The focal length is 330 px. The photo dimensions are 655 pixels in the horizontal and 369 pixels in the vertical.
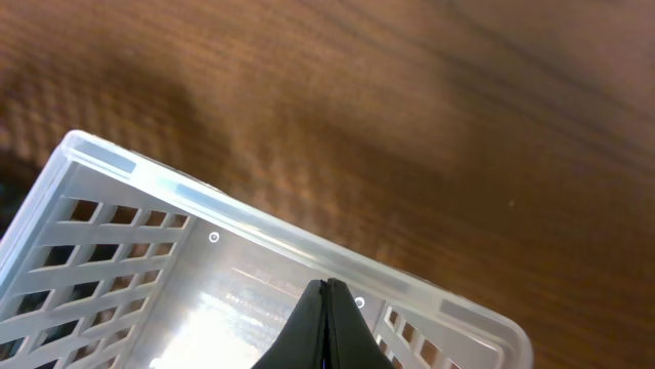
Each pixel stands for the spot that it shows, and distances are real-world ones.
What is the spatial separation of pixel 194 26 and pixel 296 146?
0.089 meters

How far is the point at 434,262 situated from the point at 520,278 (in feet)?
0.147

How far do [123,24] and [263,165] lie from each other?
113 mm

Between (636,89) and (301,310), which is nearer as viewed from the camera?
(301,310)

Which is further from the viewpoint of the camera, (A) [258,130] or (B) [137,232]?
(A) [258,130]

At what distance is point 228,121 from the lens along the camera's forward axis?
17.6 cm

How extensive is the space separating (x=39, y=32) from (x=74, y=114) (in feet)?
0.172

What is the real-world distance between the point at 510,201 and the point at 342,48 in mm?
122

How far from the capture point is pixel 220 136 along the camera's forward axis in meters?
0.175

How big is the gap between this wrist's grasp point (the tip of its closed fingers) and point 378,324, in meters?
0.073

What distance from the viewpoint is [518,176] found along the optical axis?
0.175 metres

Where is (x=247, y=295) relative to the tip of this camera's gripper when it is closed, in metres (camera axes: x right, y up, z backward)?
(-0.037, -0.019, -0.065)

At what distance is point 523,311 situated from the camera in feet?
0.542

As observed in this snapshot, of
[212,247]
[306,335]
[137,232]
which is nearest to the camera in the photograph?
[306,335]

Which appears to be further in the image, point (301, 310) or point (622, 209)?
point (622, 209)

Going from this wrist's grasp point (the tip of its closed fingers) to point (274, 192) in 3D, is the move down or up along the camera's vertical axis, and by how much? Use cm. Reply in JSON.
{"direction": "up", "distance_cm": 3.0}

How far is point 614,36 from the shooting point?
18.9 centimetres

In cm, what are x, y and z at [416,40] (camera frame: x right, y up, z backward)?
(5.1, 8.0, -18.6)

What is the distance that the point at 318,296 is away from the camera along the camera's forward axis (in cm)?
7.9

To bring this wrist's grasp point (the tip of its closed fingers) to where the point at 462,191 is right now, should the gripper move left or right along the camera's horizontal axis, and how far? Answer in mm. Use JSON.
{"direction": "right", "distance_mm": 72}

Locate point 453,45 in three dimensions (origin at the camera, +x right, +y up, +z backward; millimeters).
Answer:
(73, 77, -186)

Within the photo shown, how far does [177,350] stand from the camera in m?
0.155

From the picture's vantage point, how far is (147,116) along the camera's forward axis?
6.91 inches

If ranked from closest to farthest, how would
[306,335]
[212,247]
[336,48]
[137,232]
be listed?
[306,335] < [137,232] < [212,247] < [336,48]

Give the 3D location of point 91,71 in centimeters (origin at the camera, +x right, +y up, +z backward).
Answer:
(-12.6, 6.1, -17.9)

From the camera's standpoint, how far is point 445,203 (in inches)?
6.79

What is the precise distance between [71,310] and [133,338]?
0.150 feet
